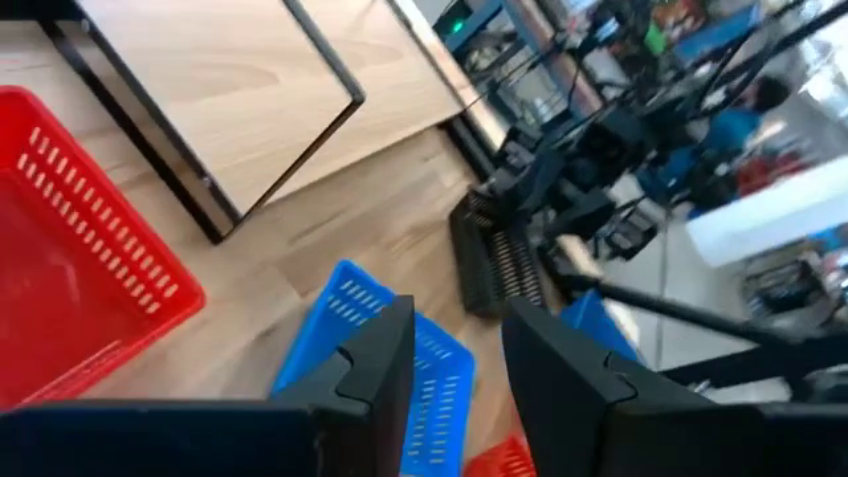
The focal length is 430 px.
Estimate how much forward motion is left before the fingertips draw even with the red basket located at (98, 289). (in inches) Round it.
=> 5 inches
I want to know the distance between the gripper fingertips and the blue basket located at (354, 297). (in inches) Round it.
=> 10 inches
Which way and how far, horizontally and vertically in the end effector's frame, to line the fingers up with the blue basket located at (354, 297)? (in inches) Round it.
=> Left by 3 inches, then down by 4 inches
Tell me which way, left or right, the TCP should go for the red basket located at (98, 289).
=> Left
